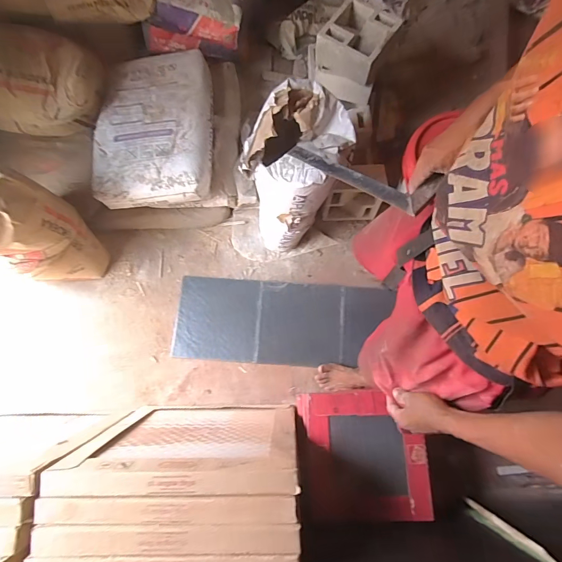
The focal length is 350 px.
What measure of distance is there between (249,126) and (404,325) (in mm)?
1130

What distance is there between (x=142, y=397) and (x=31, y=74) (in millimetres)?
1158

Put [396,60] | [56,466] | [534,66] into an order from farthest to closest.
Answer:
[396,60], [56,466], [534,66]

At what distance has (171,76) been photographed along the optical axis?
1.27m

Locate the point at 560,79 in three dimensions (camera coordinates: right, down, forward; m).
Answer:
(0.177, -0.128, 0.225)

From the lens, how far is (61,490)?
689 millimetres

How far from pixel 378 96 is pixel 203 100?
841 mm

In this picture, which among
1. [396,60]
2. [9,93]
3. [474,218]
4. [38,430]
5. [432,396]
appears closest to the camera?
[474,218]

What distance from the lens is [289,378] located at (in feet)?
4.05

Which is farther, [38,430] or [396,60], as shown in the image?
[396,60]

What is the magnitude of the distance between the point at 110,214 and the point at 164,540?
1072 mm

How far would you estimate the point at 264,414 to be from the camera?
1.11 meters

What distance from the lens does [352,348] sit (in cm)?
152.8

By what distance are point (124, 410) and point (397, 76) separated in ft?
5.81

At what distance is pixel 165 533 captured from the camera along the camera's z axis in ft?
2.18

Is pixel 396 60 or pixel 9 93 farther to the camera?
pixel 396 60

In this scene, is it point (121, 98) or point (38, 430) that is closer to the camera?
point (38, 430)

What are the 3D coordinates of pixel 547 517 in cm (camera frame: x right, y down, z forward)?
(68.9, 61.0, 91.7)

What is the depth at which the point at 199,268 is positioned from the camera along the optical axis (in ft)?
4.38

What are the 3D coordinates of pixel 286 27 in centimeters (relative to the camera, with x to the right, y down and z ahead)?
(2.1, -105.1, 147.4)

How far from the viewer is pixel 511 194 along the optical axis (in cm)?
28.8

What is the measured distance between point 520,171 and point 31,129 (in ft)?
4.87

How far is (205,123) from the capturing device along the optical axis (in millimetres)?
1185
